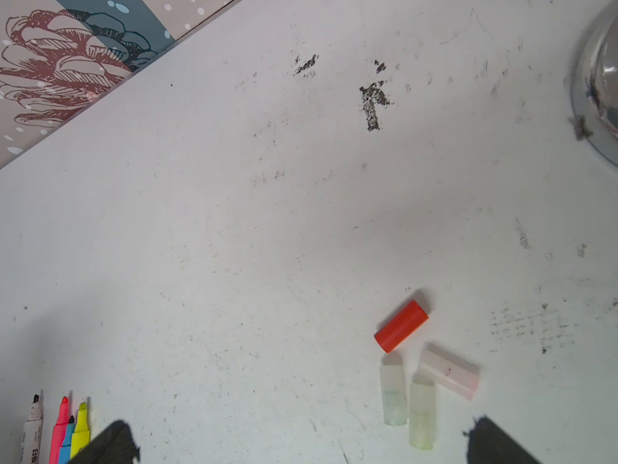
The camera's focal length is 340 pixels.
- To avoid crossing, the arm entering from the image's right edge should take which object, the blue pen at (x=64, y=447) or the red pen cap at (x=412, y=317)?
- The red pen cap.
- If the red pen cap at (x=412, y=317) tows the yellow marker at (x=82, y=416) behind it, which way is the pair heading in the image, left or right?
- Right.
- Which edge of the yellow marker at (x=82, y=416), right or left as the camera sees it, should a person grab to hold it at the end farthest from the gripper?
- Left.
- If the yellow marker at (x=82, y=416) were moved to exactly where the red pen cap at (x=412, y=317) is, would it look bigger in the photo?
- Yes.
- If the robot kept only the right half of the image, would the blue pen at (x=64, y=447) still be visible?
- No.
